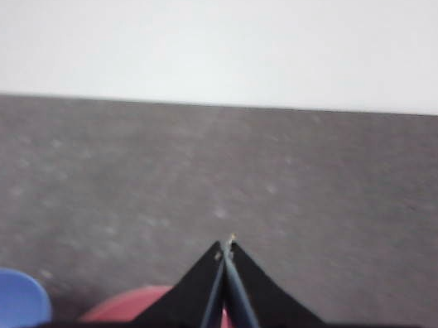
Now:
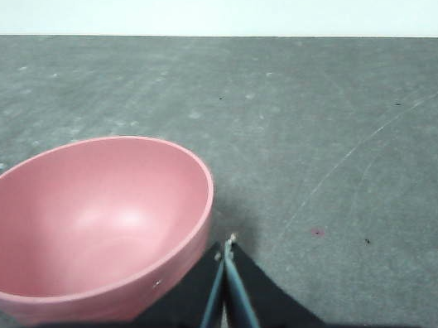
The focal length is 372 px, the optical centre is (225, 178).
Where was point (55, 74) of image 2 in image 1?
[87, 154]
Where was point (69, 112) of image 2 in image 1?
[104, 205]
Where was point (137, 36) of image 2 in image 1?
[162, 104]
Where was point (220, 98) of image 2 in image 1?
[244, 192]
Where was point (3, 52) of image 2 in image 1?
[36, 121]
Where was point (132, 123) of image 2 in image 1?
[164, 223]
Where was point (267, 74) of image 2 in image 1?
[287, 160]
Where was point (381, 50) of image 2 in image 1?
[396, 132]
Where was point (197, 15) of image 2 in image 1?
[219, 86]
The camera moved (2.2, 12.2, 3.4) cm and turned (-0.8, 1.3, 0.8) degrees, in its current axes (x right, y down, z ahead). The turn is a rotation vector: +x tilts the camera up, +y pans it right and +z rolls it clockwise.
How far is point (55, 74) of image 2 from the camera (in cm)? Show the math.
Same point in image 1: (87, 154)
Lens distortion: small
Without the rotation = (87, 154) rotated by (0.8, -1.3, -0.8) degrees = (77, 151)
Parallax in y = 151 − 74 = 77 px
Pixels from centre = 151 − 178 = -27 px
Depth = (focal length × move down − pixels from centre × move ahead) / parallax = (372 × 12.2 − (-27) × 3.4) / 77 = (4538.4 − (-91.8)) / 77 = 4630.2 / 77 = 60.1 cm
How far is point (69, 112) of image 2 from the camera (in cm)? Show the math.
Same point in image 1: (104, 205)
Lens distortion: small
Without the rotation = (104, 205) rotated by (0.8, -1.3, -0.8) degrees = (95, 202)
Parallax in y = 202 − 112 = 90 px
Pixels from centre = 202 − 178 = 24 px
Depth = (focal length × move down − pixels from centre × move ahead) / parallax = (372 × 12.2 − 24 × 3.4) / 90 = (4538.4 − 81.6) / 90 = 4456.8 / 90 = 49.5 cm
